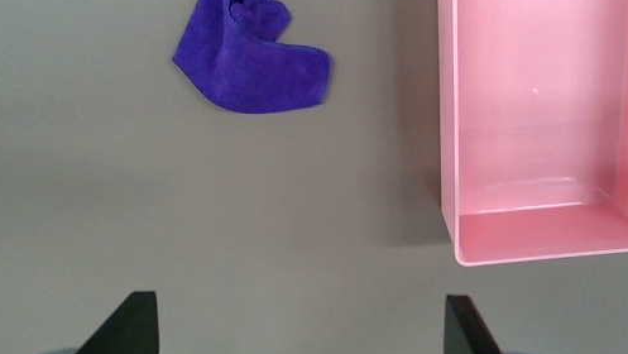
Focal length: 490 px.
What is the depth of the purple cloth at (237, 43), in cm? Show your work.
Actual span: about 13.2 cm
Edge pixels: (182, 71), (290, 17)
Apparent span = sqrt((290 - 182)^2 + (71 - 17)^2) = 121 px
Distance = focal length * actual span / apparent span = 490 * 13.2 / 121 = 53.5 cm
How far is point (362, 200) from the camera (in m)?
0.60
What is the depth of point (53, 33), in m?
0.53
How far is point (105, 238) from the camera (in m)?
0.60
